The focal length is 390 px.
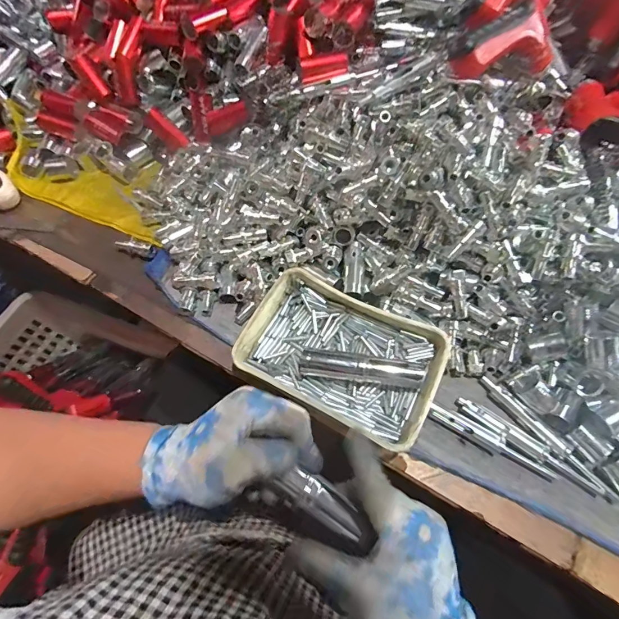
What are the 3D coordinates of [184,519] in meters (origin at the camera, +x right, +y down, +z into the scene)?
(-0.152, 0.256, 0.469)

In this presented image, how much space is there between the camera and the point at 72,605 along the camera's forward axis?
22.0 centimetres

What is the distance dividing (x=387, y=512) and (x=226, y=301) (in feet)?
0.981

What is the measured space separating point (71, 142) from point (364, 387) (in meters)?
0.562

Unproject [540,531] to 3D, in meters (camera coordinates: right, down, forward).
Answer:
(0.220, 0.211, 0.367)

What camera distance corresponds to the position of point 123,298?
1.626 ft

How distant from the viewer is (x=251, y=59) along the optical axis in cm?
53.9

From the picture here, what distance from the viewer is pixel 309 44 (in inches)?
20.02

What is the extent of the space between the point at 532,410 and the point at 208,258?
0.401 metres

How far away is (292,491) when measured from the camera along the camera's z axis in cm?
27.1

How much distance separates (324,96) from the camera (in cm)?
49.3

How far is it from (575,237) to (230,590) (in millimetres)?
465

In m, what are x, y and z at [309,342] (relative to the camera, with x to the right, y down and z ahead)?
(0.000, 0.037, 0.440)

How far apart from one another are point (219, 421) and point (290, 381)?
0.511 feet

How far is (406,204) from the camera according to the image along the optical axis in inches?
18.04

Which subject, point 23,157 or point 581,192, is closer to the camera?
point 581,192

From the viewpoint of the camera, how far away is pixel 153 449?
280 millimetres

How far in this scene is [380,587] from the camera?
0.243 m

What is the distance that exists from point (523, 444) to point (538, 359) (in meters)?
0.090

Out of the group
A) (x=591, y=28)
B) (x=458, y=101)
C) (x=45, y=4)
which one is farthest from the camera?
(x=45, y=4)

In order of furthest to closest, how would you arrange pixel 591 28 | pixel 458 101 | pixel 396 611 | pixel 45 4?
pixel 45 4 → pixel 591 28 → pixel 458 101 → pixel 396 611

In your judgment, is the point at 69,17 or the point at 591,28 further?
the point at 69,17

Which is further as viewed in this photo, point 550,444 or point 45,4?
point 45,4
